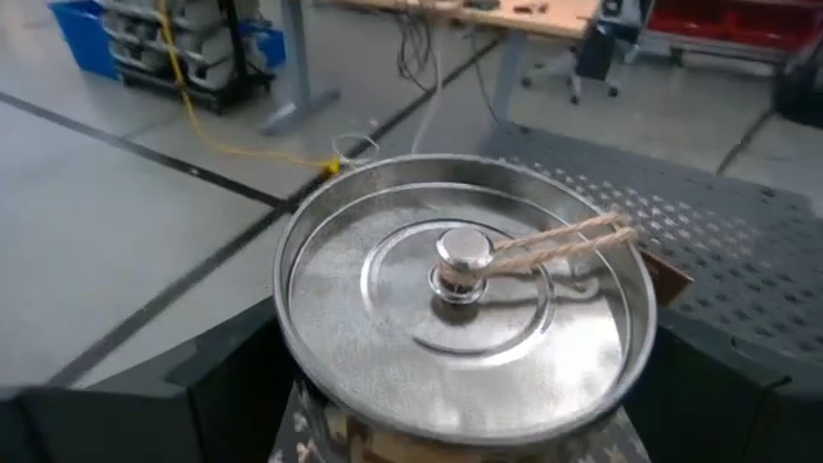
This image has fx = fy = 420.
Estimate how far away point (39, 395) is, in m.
0.037
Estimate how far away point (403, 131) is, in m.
2.549
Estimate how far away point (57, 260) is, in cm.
159.0
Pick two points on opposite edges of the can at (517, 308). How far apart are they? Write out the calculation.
Actual size: about 7.7 cm
Endpoints: (277, 308), (655, 308)
Size in pixels = 655 - 277 = 378 px
